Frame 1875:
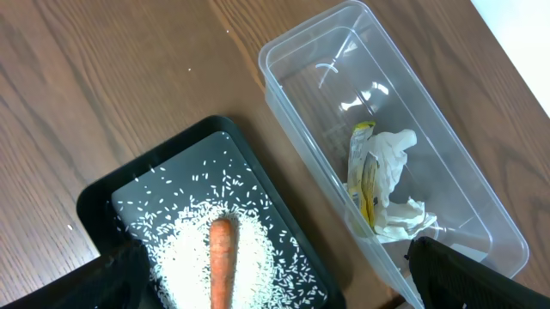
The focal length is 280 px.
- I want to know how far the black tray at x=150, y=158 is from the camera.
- About 316 millimeters.
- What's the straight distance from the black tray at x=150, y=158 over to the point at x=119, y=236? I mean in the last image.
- About 99 millimeters.
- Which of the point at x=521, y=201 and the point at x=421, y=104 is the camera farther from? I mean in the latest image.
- The point at x=521, y=201.
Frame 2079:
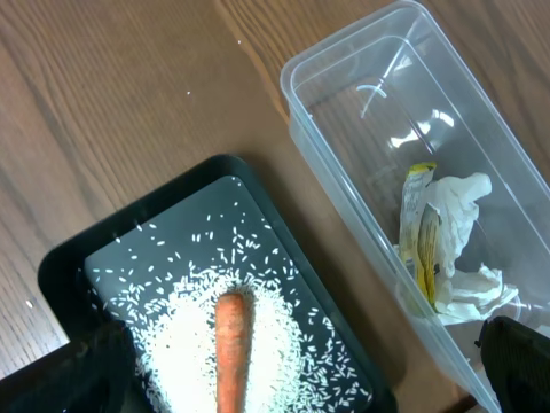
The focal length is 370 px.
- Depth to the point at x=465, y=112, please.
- About 296 millimeters.
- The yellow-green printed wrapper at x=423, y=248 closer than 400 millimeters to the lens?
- Yes.
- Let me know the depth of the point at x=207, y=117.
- About 363 millimeters.
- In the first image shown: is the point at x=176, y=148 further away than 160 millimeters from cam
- Yes.
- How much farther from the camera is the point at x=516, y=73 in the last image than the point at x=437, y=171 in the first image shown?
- 60 millimeters.
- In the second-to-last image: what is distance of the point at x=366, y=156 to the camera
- About 307 millimeters.
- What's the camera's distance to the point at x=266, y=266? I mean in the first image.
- About 335 millimeters.
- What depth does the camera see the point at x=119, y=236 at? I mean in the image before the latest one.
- About 321 millimeters.
